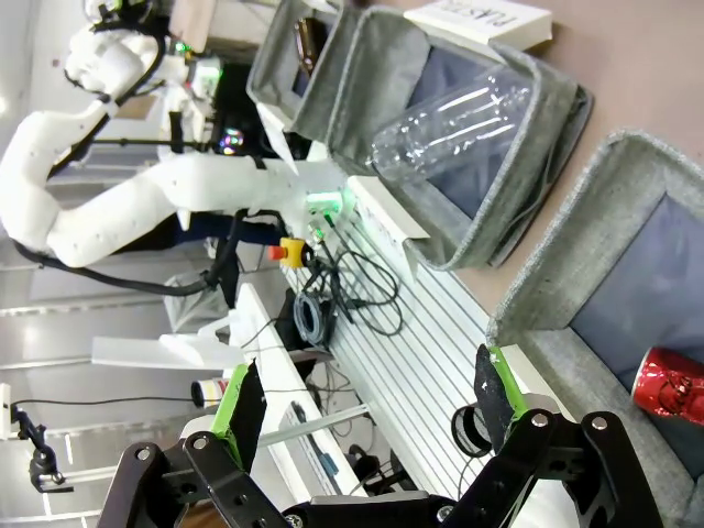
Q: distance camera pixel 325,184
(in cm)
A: Close to 86.6 cm.
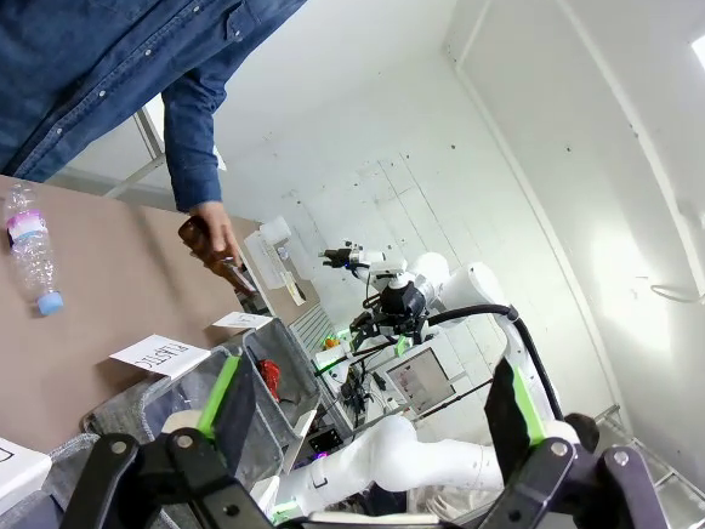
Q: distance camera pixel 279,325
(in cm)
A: Close to 102.1 cm.
